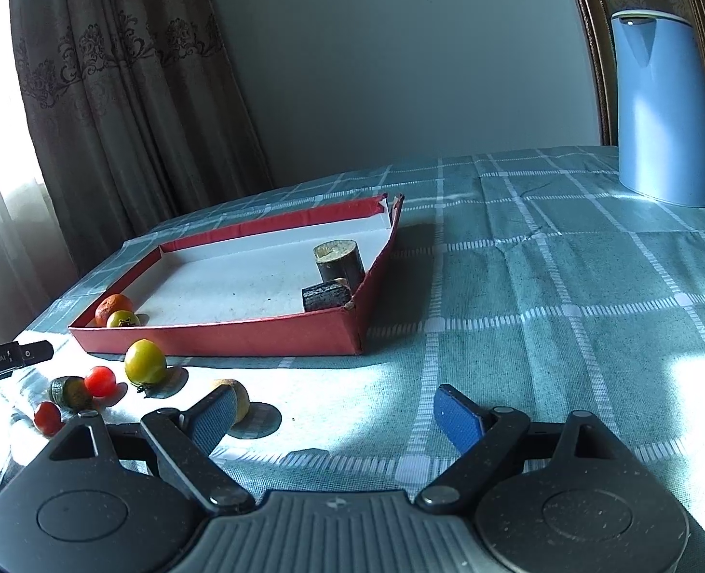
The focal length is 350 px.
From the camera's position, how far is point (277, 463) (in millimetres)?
149

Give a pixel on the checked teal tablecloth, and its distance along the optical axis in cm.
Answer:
(556, 281), 22.2 cm

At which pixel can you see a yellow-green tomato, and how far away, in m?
(146, 361), 0.223 m

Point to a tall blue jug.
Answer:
(663, 108)

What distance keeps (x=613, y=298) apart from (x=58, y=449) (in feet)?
0.905

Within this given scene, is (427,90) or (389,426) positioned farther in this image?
(427,90)

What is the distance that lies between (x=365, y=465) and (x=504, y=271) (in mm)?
178

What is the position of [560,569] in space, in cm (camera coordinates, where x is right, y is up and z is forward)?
(3.0, -3.9, 3.2)

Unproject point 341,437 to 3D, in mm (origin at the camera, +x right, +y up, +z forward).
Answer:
(-5, -73, 165)

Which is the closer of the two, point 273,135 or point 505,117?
point 505,117

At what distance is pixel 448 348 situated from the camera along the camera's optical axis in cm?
20.0

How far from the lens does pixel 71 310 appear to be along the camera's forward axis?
1.435ft

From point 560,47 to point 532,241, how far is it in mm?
874

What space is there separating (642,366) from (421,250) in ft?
0.680

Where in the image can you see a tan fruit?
[238, 395]

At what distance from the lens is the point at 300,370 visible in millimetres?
216

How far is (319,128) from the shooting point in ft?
4.029

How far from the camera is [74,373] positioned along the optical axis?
0.909 feet

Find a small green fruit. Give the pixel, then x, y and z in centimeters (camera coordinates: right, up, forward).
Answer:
[69,392], at (-22.4, -8.2, 21.1)

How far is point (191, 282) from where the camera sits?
37.8 cm

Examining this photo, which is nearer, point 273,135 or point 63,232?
point 63,232

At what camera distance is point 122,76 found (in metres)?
0.806
